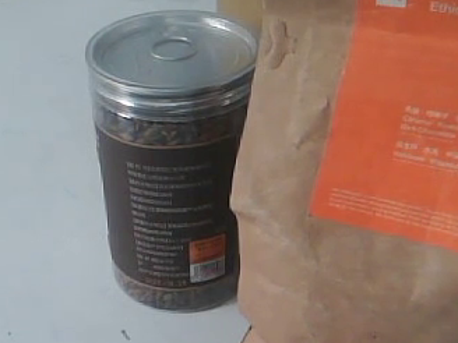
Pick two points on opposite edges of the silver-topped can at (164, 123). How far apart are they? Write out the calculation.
Actual size ≈ 13.4 cm
Edge pixels: (150, 306), (173, 12)
Size in pixels = √((173 - 150)² + (306 - 12)²) = 295 px
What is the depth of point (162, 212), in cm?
29.0
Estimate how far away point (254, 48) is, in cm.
27.0
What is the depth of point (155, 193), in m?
0.28
